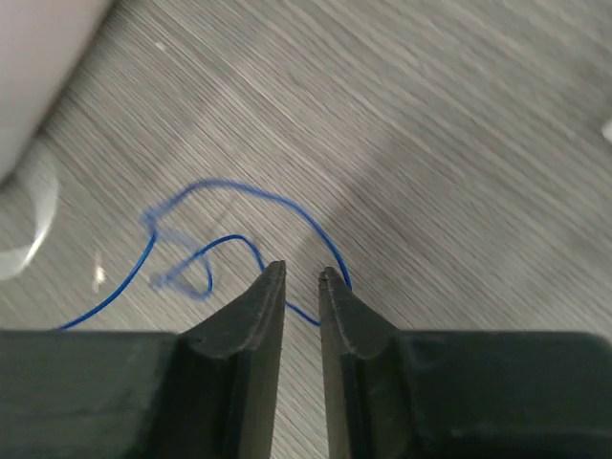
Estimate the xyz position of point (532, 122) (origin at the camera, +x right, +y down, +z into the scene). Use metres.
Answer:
(0.086, -0.041, 0.142)

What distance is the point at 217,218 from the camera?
0.181m

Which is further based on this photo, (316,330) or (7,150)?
(7,150)

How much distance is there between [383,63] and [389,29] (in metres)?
0.014

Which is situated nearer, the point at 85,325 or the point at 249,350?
the point at 249,350

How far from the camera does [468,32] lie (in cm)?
14.7

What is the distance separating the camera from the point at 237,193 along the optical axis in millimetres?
177

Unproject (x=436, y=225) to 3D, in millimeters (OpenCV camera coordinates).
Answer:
(53, -2, 153)

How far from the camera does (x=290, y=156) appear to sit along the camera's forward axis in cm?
16.9

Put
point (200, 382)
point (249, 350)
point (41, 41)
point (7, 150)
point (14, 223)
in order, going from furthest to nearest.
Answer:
point (14, 223)
point (7, 150)
point (41, 41)
point (249, 350)
point (200, 382)

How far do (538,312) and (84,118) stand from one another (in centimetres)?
23.7

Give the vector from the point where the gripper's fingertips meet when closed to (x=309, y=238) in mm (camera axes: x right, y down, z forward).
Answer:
(4, -14, 19)

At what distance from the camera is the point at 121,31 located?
192 mm

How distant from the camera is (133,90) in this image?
19.2 centimetres

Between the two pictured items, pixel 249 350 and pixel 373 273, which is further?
pixel 373 273

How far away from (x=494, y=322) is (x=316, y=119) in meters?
0.113

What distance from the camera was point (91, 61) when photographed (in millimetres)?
198

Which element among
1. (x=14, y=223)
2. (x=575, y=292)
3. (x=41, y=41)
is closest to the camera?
(x=575, y=292)

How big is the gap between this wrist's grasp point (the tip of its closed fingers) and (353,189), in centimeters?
4.3

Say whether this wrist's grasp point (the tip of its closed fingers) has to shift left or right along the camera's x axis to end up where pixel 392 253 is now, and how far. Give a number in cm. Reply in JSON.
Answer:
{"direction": "right", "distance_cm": 3.9}

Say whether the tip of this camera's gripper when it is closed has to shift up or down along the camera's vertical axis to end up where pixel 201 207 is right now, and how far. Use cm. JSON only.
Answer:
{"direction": "up", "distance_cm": 2.9}

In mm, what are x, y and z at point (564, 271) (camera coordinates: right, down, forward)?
(97, 16, 140)

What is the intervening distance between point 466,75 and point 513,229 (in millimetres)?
64

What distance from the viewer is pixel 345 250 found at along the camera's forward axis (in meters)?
0.164

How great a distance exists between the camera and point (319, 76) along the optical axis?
6.46 inches

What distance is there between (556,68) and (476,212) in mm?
60

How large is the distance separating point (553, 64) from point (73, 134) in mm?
230
